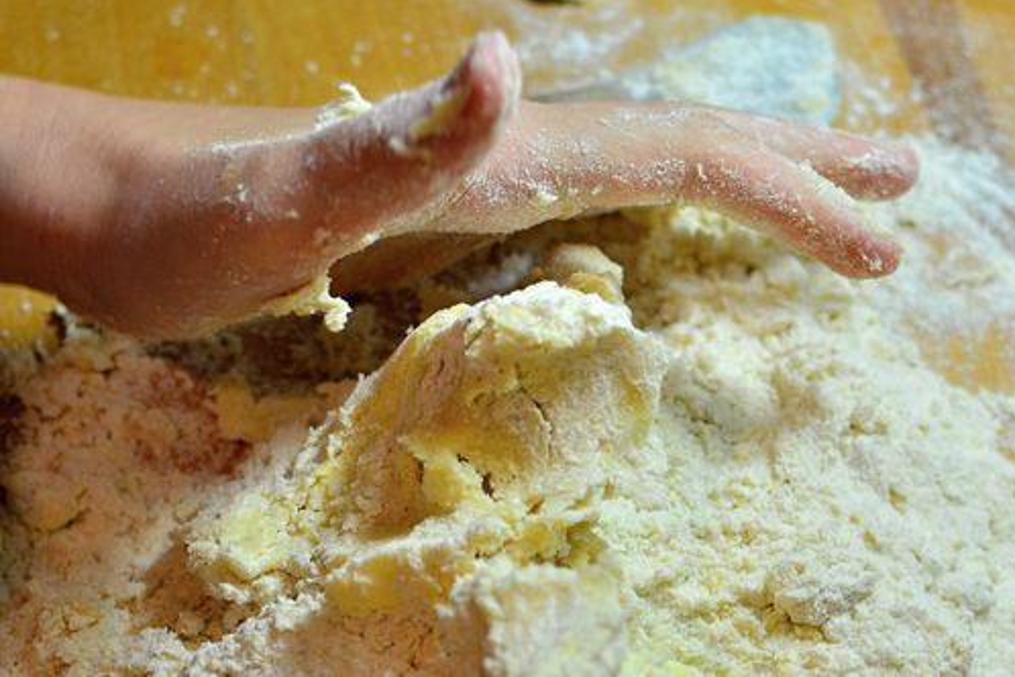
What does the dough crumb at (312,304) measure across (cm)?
1.0
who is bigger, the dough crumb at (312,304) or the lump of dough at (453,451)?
lump of dough
